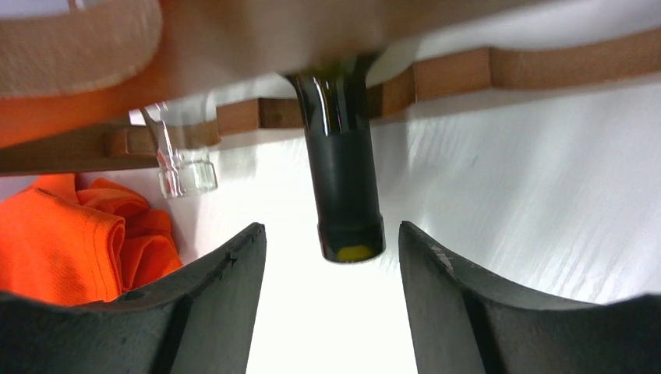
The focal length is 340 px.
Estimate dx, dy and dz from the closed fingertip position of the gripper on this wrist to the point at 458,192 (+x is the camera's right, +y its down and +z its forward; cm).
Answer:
(6.0, -1.7, 1.0)

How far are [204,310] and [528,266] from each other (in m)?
0.138

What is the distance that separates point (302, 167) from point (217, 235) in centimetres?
8.2

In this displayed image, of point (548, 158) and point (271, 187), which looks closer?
point (548, 158)

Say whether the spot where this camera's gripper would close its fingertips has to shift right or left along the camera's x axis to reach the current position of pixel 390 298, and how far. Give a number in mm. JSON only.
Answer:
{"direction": "right", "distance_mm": 31}

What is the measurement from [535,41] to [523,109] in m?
0.028

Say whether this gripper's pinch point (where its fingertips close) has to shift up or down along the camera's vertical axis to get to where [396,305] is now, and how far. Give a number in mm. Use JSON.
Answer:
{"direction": "down", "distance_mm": 43}

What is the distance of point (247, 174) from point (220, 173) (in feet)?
0.074

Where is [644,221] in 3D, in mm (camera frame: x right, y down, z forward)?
(121, 13, 131)

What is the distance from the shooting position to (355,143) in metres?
0.137

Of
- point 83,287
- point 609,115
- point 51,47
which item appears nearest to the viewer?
point 51,47

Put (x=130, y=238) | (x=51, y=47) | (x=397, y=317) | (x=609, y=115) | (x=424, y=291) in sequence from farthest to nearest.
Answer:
(x=130, y=238)
(x=397, y=317)
(x=609, y=115)
(x=424, y=291)
(x=51, y=47)

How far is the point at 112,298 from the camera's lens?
201 mm

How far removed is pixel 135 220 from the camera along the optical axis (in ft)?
0.798

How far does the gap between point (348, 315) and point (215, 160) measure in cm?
12.8

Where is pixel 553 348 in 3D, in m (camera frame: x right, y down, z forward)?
(0.032, 0.024, 0.049)

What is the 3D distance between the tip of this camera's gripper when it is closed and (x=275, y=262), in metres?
0.075

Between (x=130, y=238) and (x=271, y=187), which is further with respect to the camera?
(x=130, y=238)

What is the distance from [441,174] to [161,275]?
192 mm

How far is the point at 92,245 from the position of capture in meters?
0.189

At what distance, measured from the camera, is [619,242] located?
135mm

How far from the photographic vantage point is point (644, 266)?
133 mm

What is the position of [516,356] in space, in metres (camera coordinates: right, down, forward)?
(0.031, 0.029, 0.057)

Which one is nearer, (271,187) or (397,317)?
(397,317)

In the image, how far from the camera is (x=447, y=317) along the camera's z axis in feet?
0.279

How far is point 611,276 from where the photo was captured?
0.137 m

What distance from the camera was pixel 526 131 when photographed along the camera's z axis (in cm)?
14.5
